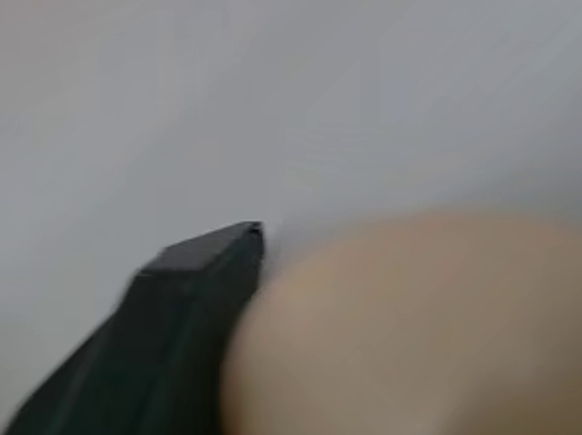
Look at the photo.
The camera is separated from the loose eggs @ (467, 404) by 6.4 cm.
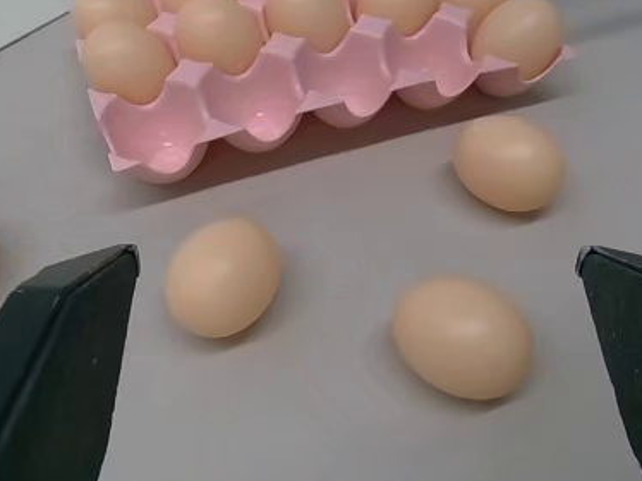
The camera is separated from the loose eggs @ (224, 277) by 22.9 cm.
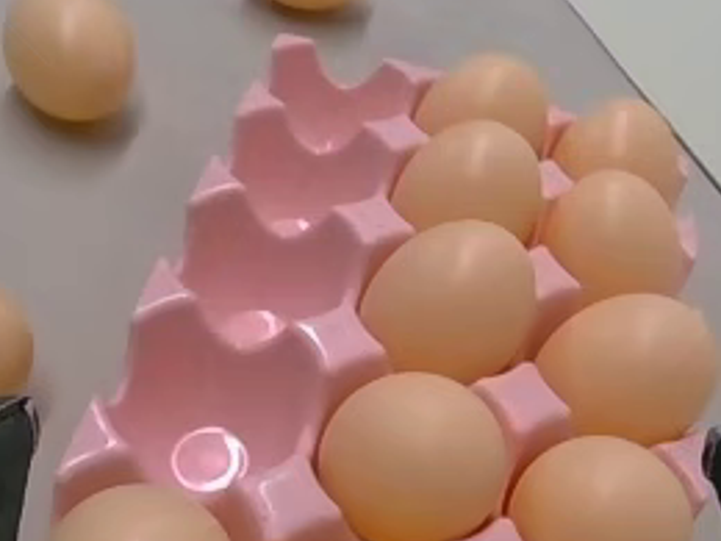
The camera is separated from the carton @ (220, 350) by 25.6 cm.
